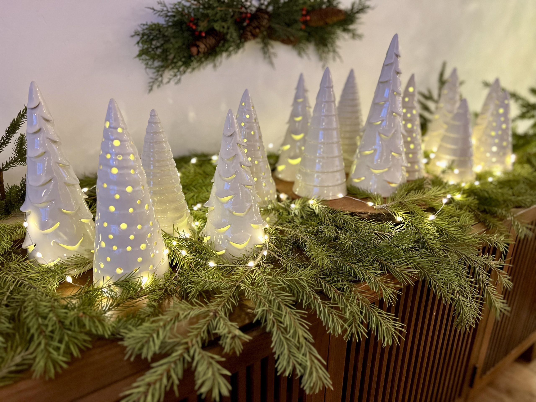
Query: Along whichever side is longest, how long is the ceramic tree with dot holes at 124,210? No need to be exact.
Result: around 213 millimetres
Query: The pine cone at 326,16 vs the ceramic tree with dot holes at 124,210, which is nearer the lens?
Result: the ceramic tree with dot holes
Query: What's the overall length of the pine cone at 326,16? No need to be exact.
Result: around 72 millimetres
